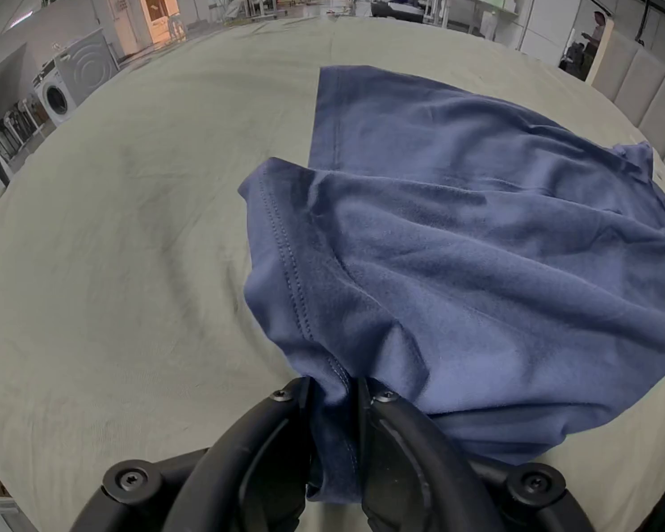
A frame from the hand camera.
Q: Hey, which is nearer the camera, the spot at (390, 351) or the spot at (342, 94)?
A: spot at (390, 351)
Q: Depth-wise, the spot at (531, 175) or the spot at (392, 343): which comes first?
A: spot at (392, 343)
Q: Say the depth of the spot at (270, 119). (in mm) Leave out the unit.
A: 183
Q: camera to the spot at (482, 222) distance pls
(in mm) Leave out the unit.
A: 137
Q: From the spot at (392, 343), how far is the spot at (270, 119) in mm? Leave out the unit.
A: 188
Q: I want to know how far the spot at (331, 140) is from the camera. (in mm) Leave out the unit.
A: 167
